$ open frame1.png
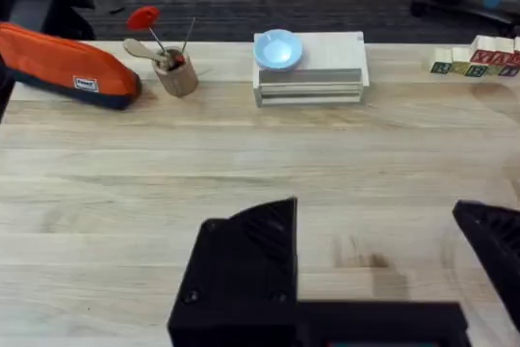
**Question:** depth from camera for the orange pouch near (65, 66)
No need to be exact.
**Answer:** 22 inches

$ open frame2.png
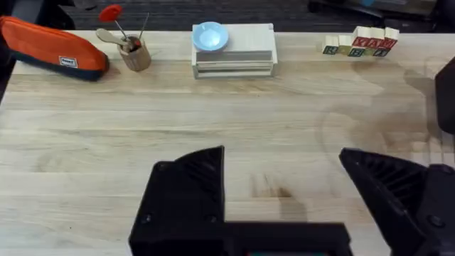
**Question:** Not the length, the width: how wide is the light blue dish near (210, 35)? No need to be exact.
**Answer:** 3 inches

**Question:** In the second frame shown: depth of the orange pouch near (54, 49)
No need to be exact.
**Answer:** 22 inches

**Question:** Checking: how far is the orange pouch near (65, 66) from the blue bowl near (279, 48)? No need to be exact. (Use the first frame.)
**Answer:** 13 inches

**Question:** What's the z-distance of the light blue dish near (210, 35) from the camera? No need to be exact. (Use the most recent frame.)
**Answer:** 22 inches

